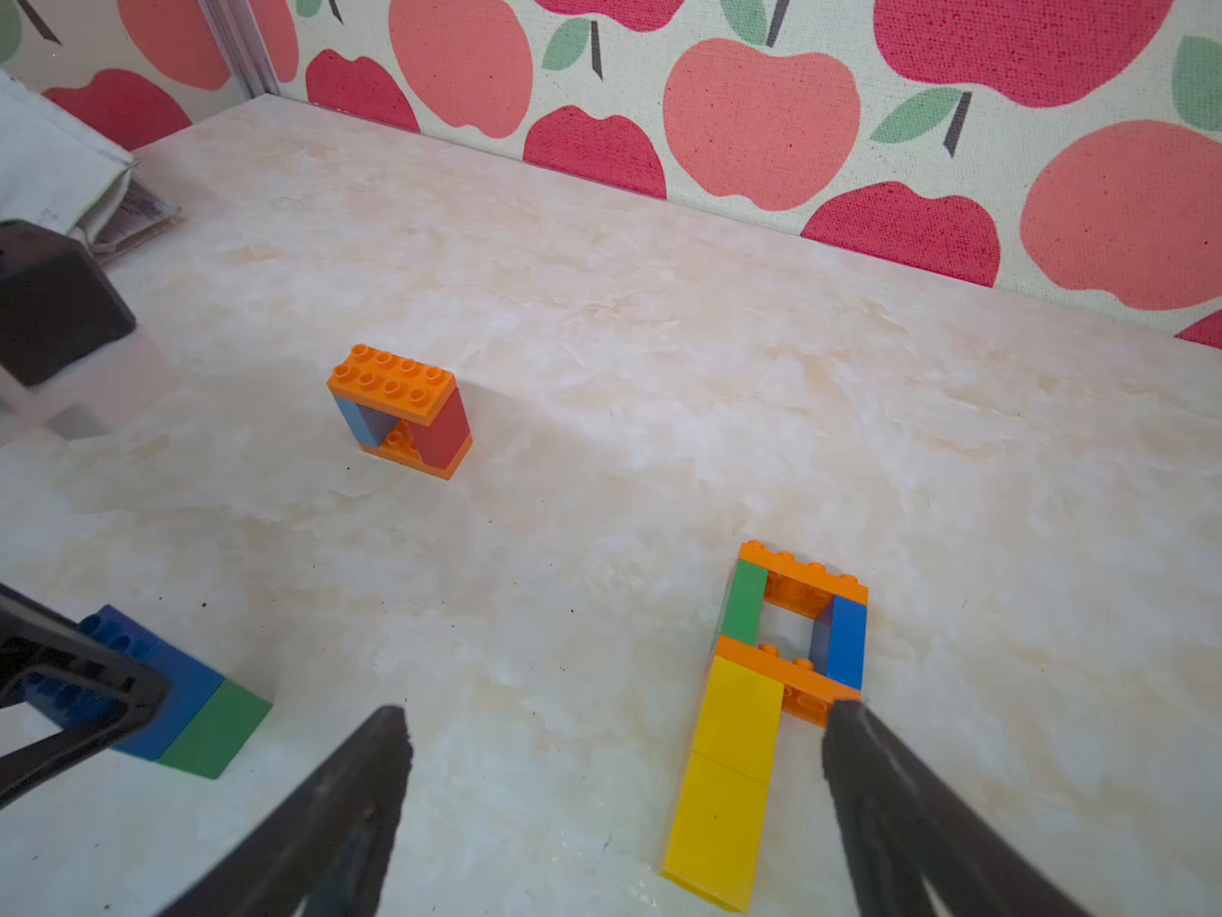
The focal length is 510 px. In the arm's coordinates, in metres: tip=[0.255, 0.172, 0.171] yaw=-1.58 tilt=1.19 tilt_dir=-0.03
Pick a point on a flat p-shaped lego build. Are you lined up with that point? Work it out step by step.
Flat p-shaped lego build: at (737, 761)
Spot straight below the gripper: (601, 843)
Error right in the picture ≈ 0.055 m
Error up in the picture ≈ 0.024 m
Picture right, in the arm's axes = (cos(yaw), sin(yaw)) = (cos(-1.58), sin(-1.58)) = (-0.009, -1.000)
Picture up, in the arm's axes = (-sin(yaw), cos(yaw)) = (1.000, -0.009)
Move = error right * picture right + error up * picture up = 0.055 * (-0.009, -1.000) + 0.024 * (1.000, -0.009) = (0.024, -0.055) m
Goal = tip + move = (0.255, 0.172) + (0.024, -0.055) = (0.279, 0.117) m
Distance to move = sqrt(0.024^2 + (-0.055)^2) = 0.060 m
Lined up (within 0.02 m)? 0.060 >= 0.02, so no
